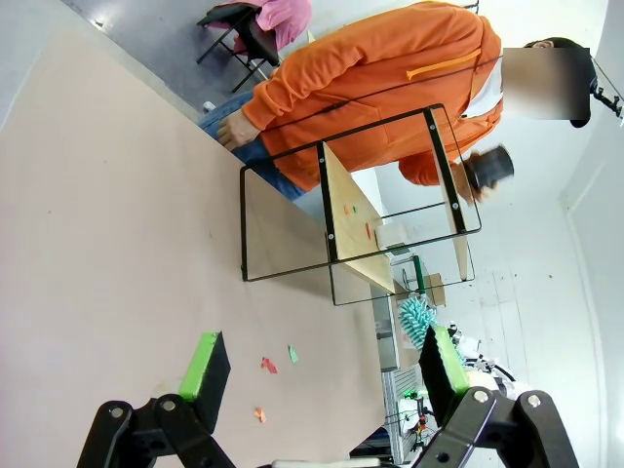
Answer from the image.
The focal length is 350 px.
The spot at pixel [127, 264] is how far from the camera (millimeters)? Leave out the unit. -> 335
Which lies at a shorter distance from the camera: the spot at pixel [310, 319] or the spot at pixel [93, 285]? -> spot at pixel [93, 285]
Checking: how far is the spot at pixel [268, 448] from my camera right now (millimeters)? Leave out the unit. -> 471
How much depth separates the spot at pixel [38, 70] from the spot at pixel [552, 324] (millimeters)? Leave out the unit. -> 2973
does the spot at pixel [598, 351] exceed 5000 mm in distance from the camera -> no
